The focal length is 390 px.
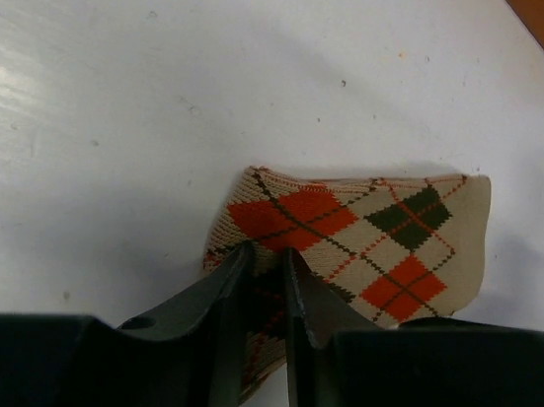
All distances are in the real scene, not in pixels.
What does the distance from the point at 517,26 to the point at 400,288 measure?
205 mm

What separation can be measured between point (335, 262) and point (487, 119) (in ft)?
0.524

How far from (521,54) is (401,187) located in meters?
0.170

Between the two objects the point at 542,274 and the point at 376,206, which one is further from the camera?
the point at 542,274

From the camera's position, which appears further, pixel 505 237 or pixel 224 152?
pixel 505 237

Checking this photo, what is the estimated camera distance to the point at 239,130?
0.154m

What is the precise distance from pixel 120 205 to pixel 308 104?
8.9 cm

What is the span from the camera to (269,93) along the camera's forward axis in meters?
0.159

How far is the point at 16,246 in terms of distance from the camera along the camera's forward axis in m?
0.118

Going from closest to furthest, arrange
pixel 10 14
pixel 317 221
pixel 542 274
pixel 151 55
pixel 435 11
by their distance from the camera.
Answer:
pixel 10 14 < pixel 151 55 < pixel 317 221 < pixel 435 11 < pixel 542 274

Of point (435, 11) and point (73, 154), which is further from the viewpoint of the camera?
point (435, 11)

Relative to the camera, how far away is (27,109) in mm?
116

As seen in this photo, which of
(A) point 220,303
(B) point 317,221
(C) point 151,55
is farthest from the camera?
(B) point 317,221

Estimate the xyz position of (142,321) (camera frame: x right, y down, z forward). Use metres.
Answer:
(-0.025, 0.023, 0.075)

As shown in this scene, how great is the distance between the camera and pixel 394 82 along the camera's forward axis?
0.648 ft

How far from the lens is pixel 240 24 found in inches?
5.91

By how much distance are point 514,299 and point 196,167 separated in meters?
0.269

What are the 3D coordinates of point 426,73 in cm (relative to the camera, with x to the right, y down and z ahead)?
(8.5, -7.2, 21.0)

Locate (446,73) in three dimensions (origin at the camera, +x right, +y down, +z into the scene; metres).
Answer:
(0.101, -0.075, 0.219)

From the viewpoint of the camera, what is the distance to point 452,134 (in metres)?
0.227

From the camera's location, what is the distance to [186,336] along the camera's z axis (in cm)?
6.1

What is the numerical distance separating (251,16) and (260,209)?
7.6cm

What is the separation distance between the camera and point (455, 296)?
211mm
